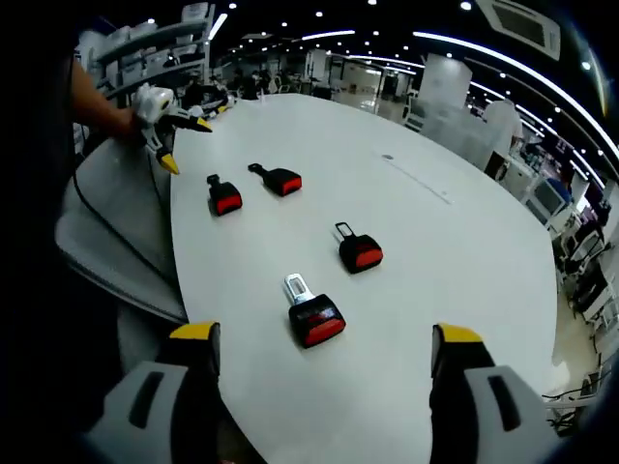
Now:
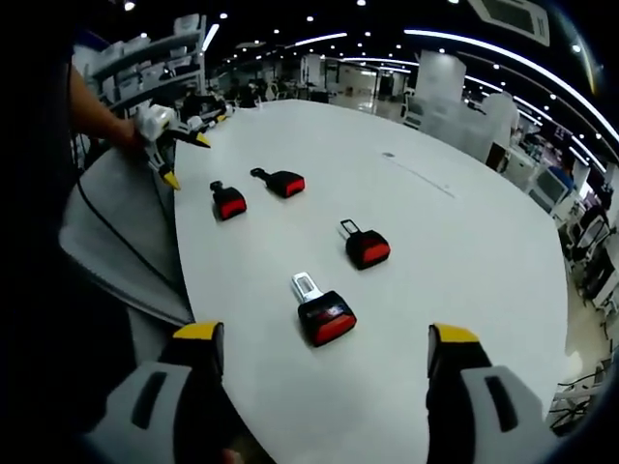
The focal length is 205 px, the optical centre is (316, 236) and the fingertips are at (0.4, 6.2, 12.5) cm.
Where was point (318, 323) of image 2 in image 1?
[308, 326]
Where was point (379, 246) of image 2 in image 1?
[372, 252]
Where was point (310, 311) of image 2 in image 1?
[301, 313]
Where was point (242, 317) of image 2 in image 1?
[235, 316]
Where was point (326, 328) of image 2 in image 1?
[316, 330]
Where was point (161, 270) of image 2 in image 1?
[153, 262]
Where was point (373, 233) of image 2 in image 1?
[367, 238]
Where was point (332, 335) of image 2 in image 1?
[321, 338]
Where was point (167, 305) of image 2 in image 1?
[160, 300]
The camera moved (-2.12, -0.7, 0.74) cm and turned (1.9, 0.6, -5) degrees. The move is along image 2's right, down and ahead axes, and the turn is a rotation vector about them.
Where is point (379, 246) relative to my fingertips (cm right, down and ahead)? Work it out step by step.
In image 1: (372, 252)
Lens distortion: too large to triangulate
Depth by eye ≈ 26.2 cm
Right of the camera ≈ 8.4 cm
Down from the camera ≈ 1.4 cm
Offset = (right, down, depth) − fingertips = (8.4, 1.4, 26.2) − (0.4, 6.2, 12.5) = (8.0, -4.8, 13.7) cm
Is that point where the fingertips would close? no
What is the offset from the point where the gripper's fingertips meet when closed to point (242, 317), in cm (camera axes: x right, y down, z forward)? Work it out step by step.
In image 1: (235, 316)
Lens distortion: too large to triangulate
Depth by eye ≈ 21.0 cm
Right of the camera ≈ -8.5 cm
Down from the camera ≈ 9.3 cm
Offset = (right, down, depth) − fingertips = (-8.5, 9.3, 21.0) − (0.4, 6.2, 12.5) = (-8.9, 3.1, 8.5) cm
Is that point where the fingertips would close? no
